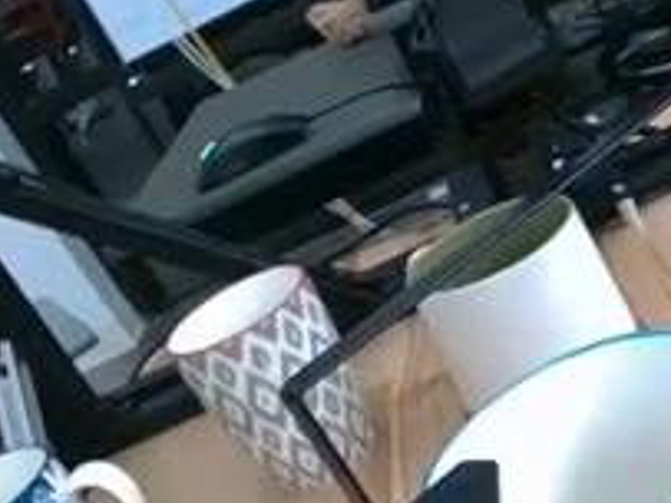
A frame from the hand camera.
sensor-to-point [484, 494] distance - 0.093 m
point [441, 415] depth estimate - 0.600 m
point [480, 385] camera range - 0.538 m
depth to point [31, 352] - 0.756 m
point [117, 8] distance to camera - 3.022 m
